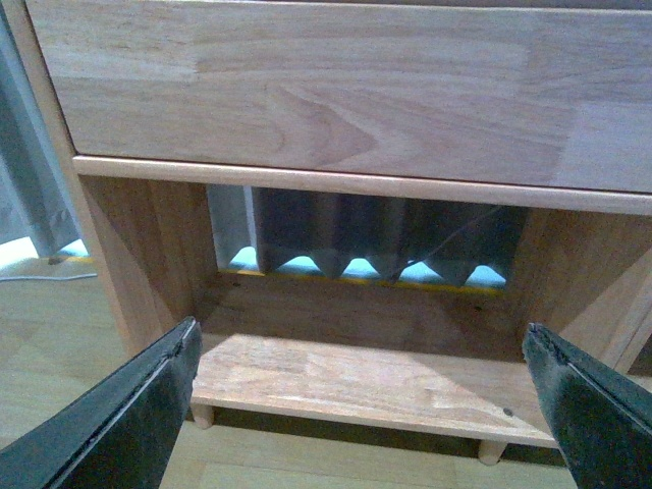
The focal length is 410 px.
Query: Point to a light floor, then give the depth in m.
Result: (61,357), 0.81 metres
